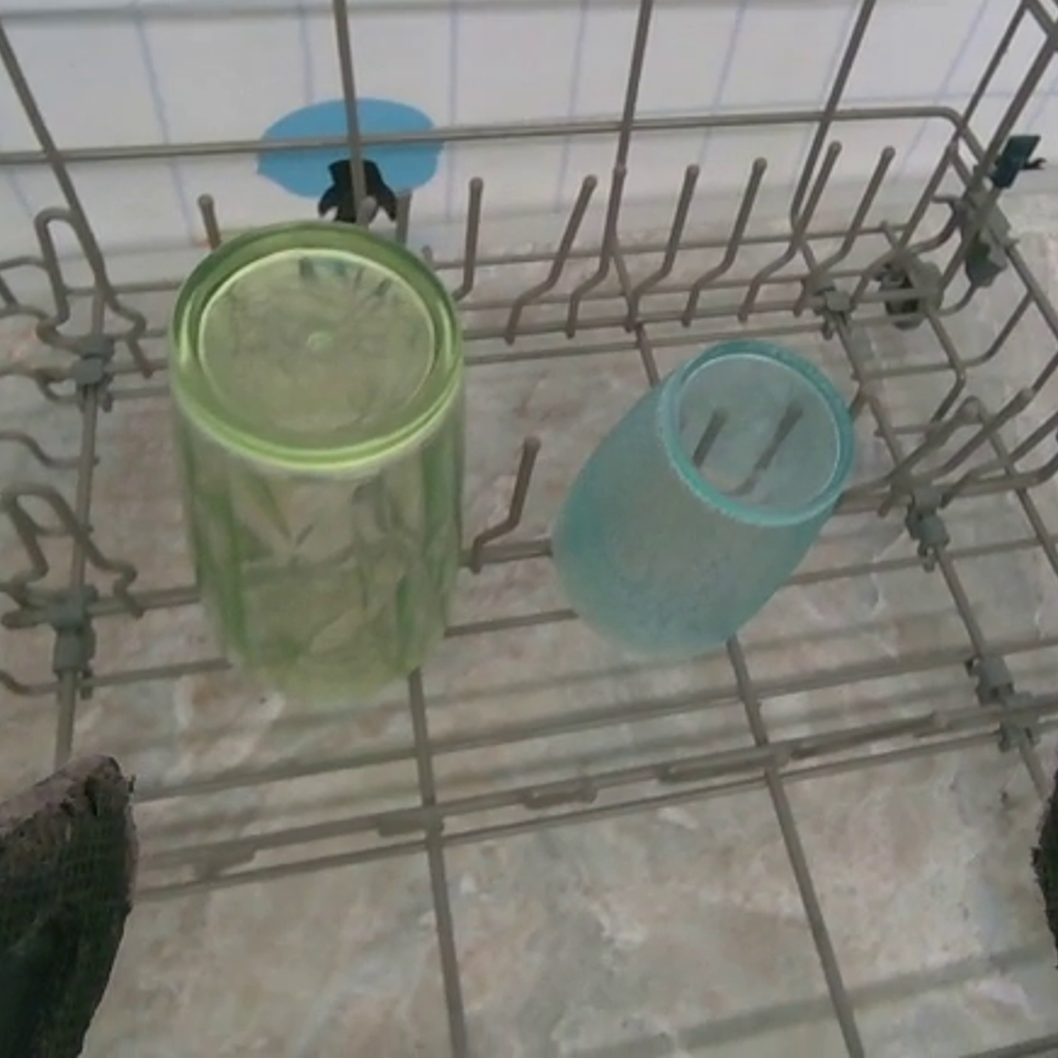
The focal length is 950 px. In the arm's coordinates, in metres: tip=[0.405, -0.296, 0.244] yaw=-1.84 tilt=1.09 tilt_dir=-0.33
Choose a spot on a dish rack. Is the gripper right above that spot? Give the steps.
Dish rack: pixel (6, 622)
Spot straight below the gripper: (496, 1026)
Offset right in the picture ≈ -0.165 m
Offset up in the picture ≈ 0.109 m
Picture right, in the arm's axes = (cos(yaw), sin(yaw)) = (cos(-1.84), sin(-1.84)) = (-0.266, -0.964)
Picture up, in the arm's axes = (-sin(yaw), cos(yaw)) = (0.964, -0.266)
Move = offset right × picture right + offset up × picture up = -0.165 × (-0.266, -0.964) + 0.109 × (0.964, -0.266) = (0.149, 0.130) m
Goal = tip + move = (0.405, -0.296) + (0.149, 0.130) = (0.554, -0.166) m
Length of the move = √(0.149² + 0.130²) = 0.198 m
Lined up (within 0.02 m)? 0.198 ≥ 0.02, so no
